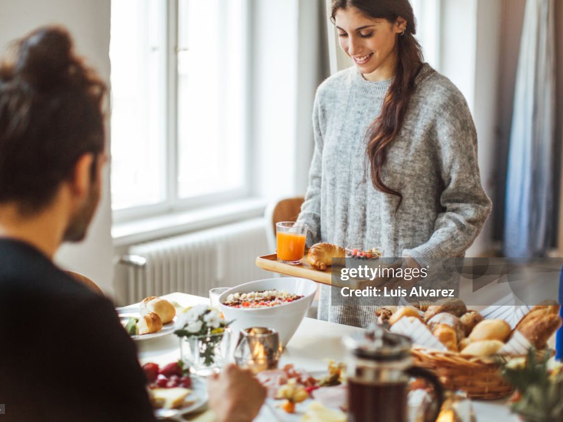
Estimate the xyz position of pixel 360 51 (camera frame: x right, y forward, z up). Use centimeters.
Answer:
(19, 159, 38)

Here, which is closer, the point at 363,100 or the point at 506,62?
the point at 363,100

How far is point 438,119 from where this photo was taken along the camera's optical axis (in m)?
1.53

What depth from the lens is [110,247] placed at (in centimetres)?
200

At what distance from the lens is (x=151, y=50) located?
2.61 metres

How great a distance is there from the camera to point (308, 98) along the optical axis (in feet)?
10.1

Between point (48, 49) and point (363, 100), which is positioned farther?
point (363, 100)

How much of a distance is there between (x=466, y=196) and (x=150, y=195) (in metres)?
1.51

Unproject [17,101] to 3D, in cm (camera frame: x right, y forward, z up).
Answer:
(-29, 72, 12)

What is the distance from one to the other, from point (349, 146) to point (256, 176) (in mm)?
1597

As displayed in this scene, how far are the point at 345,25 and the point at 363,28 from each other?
0.04m

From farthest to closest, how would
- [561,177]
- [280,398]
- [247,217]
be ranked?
[561,177], [247,217], [280,398]

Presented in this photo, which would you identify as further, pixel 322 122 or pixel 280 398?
pixel 322 122

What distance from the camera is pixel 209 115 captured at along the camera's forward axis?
3.04m

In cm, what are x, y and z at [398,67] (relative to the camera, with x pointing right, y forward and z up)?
(29, 163, 35)

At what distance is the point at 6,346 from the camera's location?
706 mm

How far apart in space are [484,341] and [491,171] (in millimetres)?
3617

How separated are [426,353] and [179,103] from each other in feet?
6.77

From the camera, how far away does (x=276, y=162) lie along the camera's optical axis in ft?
10.3

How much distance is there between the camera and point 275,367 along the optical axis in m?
1.09

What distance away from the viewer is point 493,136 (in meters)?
4.45

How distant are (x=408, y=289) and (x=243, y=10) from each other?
1.95 m

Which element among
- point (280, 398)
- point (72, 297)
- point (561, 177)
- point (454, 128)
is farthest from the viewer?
point (561, 177)
